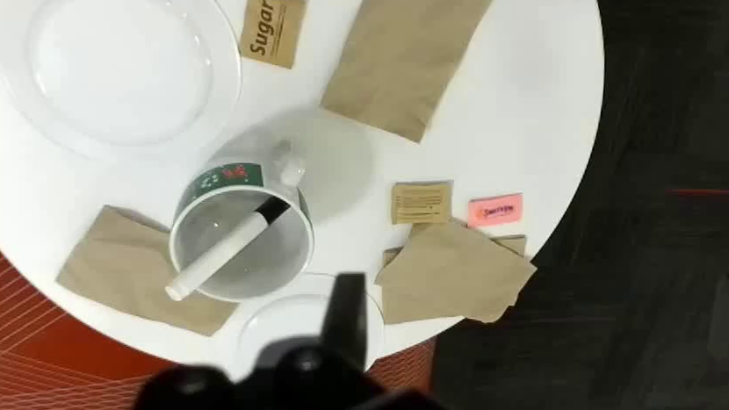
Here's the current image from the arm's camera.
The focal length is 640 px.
farthest of the brown paper napkin near (113, 268) and the surface at (693, 143) - The surface at (693, 143)
the white marker near (223, 254) range from camera - 22.9 inches
farthest of the small brown packet near (421, 203) and the sugar packet near (272, 27) - The small brown packet
closer one (the surface at (113, 273), the white plate near (117, 61)) - The white plate near (117, 61)
the round white table near (536, 83) depth estimate - 24.7 inches
the surface at (265, 229) camera distance - 25.9 inches
